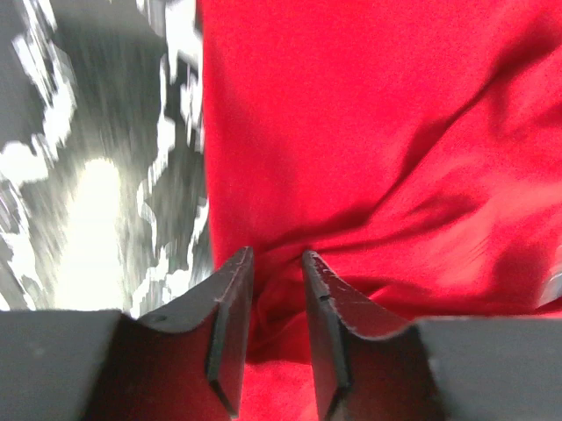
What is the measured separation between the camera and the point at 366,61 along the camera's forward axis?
139mm

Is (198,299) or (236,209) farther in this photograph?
(236,209)

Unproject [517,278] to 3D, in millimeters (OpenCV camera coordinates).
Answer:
(126, 35, 181)

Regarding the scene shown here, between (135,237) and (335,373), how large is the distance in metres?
0.114

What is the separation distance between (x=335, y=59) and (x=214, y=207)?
79 millimetres

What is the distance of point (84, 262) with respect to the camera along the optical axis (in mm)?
147

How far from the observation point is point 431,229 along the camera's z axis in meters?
0.161

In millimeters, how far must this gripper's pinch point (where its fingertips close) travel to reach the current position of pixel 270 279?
16

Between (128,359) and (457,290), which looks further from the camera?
(457,290)

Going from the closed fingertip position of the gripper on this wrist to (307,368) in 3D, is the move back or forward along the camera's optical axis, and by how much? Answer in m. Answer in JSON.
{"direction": "forward", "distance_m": 0.020}

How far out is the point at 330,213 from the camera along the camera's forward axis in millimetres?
156

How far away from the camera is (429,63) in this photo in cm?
14.2

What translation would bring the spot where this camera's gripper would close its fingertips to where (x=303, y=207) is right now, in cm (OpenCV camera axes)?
(1.1, -2.2, 0.4)

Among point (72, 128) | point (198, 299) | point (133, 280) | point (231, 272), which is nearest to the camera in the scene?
point (198, 299)

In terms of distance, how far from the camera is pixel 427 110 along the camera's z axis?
0.149 m

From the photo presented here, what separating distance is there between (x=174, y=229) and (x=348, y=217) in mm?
79

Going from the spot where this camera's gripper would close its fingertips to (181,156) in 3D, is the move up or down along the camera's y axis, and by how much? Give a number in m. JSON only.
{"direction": "up", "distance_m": 0.043}

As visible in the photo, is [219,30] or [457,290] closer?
[219,30]

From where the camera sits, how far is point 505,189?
0.163 metres

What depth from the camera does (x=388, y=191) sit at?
15.7 centimetres

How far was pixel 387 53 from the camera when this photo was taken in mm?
139

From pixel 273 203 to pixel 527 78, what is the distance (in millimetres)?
122

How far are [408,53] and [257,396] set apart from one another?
0.174 m

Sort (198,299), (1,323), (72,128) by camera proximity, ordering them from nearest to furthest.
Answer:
(1,323) < (198,299) < (72,128)

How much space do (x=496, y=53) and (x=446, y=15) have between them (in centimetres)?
2.9

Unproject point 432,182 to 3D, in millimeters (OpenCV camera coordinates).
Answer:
(69, -14, 157)

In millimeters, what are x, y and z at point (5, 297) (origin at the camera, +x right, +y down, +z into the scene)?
(-117, 36, 144)
